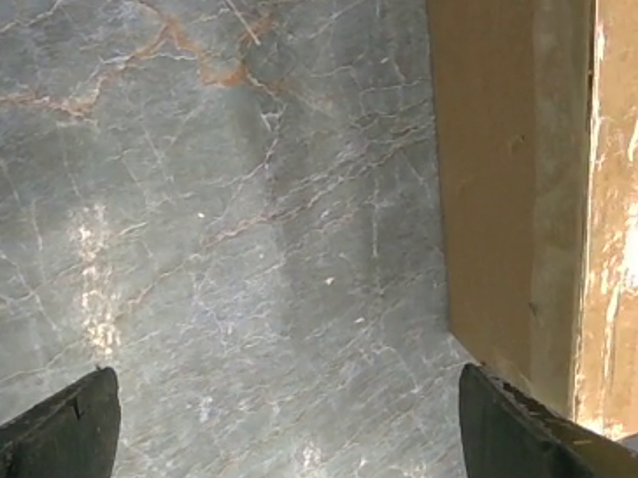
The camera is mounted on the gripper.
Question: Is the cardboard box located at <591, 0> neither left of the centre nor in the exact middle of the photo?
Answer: yes

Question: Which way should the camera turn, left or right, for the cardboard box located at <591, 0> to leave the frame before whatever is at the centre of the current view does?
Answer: left

